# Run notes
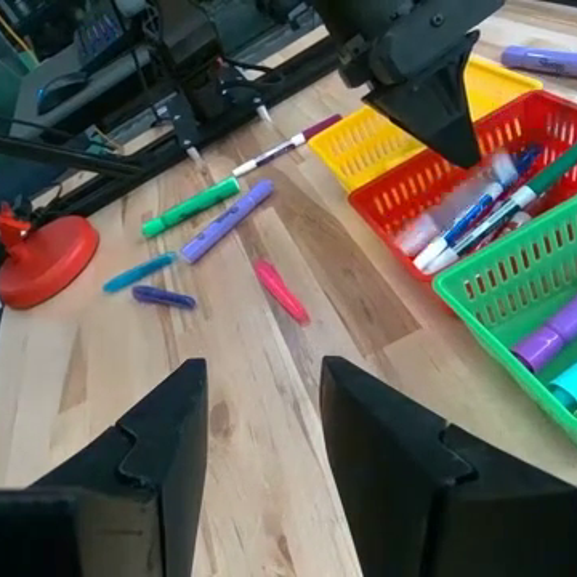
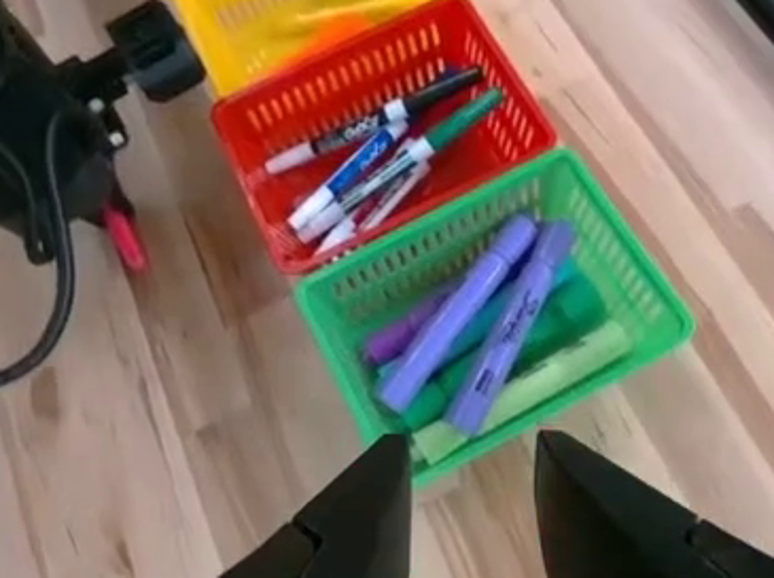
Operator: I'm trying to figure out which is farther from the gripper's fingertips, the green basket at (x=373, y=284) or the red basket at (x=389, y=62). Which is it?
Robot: the red basket
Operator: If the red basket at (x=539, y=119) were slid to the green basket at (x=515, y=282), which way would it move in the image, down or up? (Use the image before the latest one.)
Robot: down
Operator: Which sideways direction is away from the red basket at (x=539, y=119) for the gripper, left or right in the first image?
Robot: left
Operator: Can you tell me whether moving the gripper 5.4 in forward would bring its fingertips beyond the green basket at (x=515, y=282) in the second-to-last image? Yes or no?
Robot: no
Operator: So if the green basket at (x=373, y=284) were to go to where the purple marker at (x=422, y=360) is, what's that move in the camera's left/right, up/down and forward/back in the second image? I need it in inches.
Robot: right by 1.0 in, down by 1.5 in, back by 0.8 in
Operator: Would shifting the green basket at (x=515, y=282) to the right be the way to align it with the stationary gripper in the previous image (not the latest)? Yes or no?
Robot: no
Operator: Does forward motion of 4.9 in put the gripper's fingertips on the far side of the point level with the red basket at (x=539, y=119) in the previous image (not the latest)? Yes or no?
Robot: no
